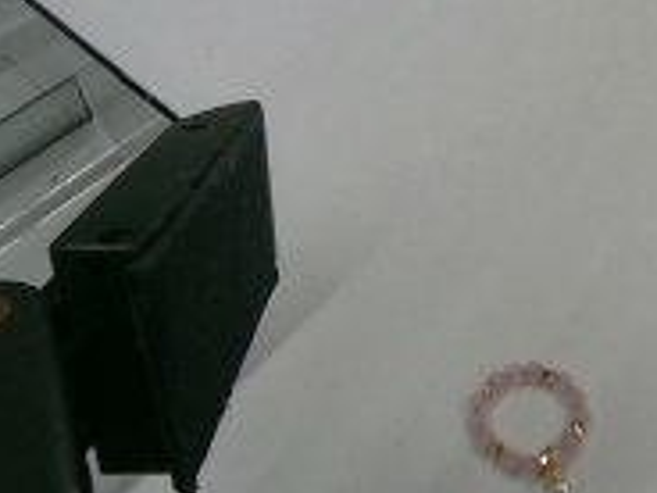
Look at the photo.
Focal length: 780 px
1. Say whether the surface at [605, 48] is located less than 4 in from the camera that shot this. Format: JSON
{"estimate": false}
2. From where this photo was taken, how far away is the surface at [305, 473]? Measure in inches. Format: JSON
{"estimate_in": 6.9}
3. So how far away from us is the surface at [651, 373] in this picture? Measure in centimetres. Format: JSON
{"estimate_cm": 17.8}
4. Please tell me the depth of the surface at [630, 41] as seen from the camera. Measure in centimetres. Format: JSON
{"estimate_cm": 23.6}
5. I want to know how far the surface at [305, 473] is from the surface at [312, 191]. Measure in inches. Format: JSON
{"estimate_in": 3.0}
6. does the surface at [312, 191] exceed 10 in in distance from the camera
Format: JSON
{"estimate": false}
